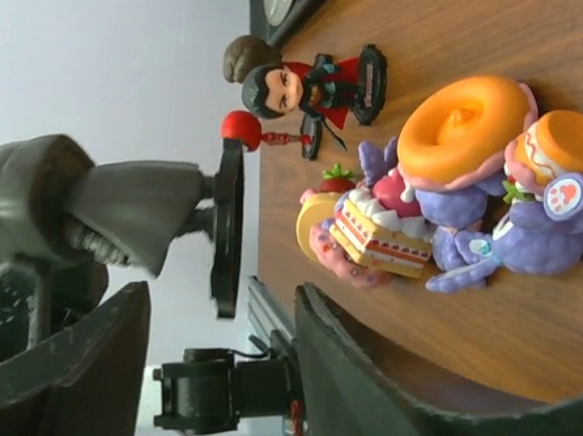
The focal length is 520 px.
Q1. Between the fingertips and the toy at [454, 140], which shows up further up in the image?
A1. the toy at [454, 140]

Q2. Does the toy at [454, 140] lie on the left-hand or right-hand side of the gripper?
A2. right

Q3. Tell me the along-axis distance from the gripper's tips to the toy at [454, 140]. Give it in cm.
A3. 8.8

